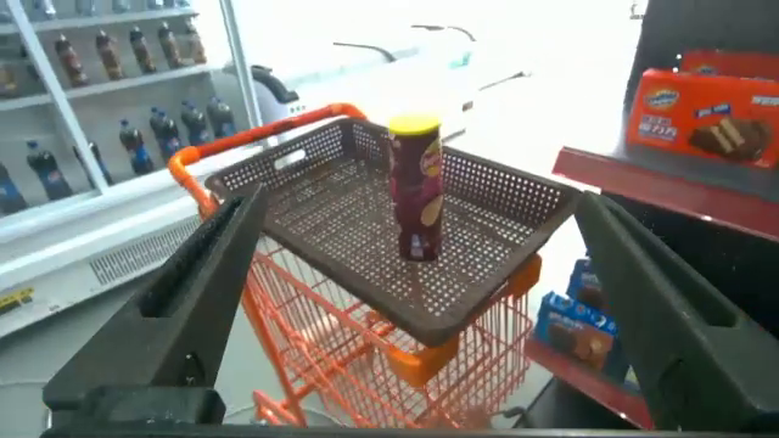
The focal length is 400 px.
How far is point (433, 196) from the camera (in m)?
0.528
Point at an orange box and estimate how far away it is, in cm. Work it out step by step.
Position in the image: (707, 116)
Opposite edges: (701, 154), (711, 77)
Apparent span = sqrt((711 - 701)**2 + (154 - 77)**2) = 78 px
True span ~ 10.2 cm
Depth = focal length * true span / apparent span = 400 * 10.2 / 78 = 52.3 cm
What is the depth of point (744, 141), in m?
0.516
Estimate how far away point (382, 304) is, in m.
0.431
